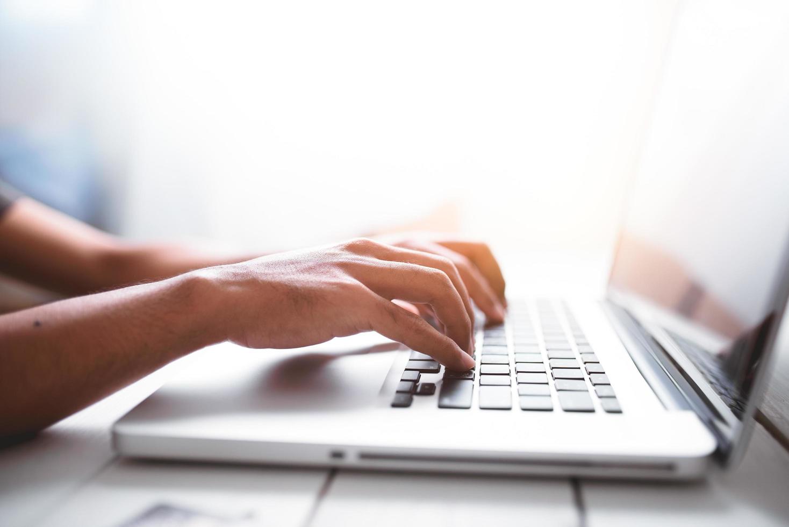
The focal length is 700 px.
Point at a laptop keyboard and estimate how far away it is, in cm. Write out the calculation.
Position in the image: (519, 368)
Opposite edges: (397, 384), (598, 361)
Size in the image = sqrt((598 - 397)^2 + (384 - 361)^2) = 202 px
Physical size ≈ 9.3 cm
Depth = focal length * physical size / size in the image = 700 * 9.3 / 202 = 32.2 cm
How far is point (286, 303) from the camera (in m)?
0.323
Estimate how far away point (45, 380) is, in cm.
29.0
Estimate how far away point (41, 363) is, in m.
0.294
